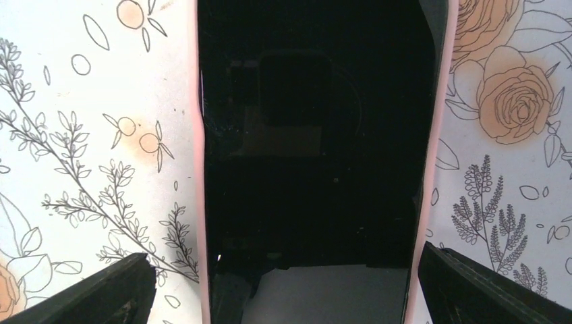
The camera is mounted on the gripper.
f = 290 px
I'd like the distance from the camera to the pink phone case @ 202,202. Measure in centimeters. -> Approximately 10.4 cm.
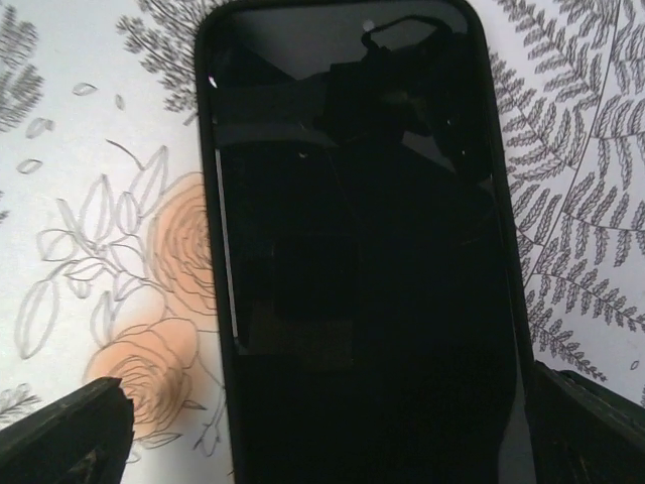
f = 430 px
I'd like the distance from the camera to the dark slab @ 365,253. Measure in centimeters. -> Approximately 11.3 cm.
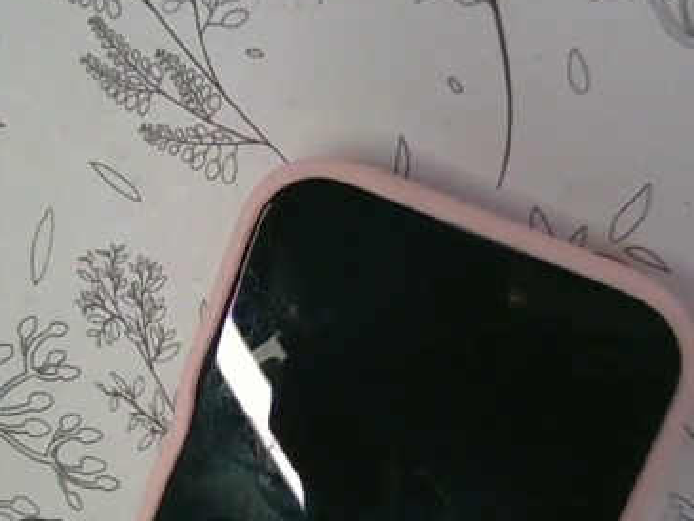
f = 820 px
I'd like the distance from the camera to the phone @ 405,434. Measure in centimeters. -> Approximately 12.6 cm.
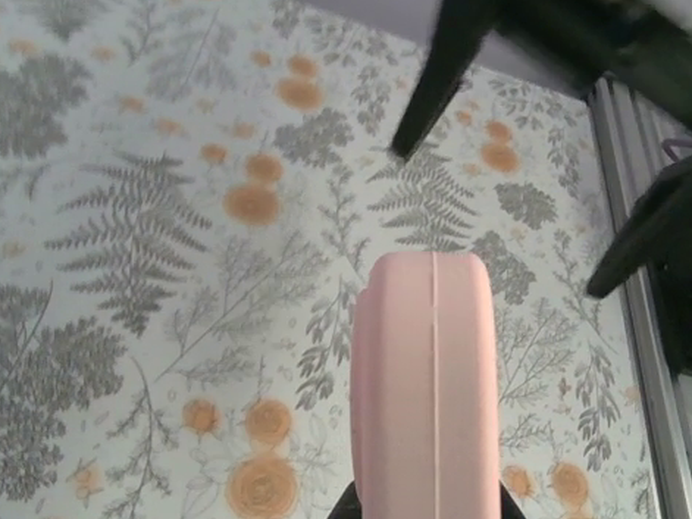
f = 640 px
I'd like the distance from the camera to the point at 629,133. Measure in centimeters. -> Approximately 68.6 cm.
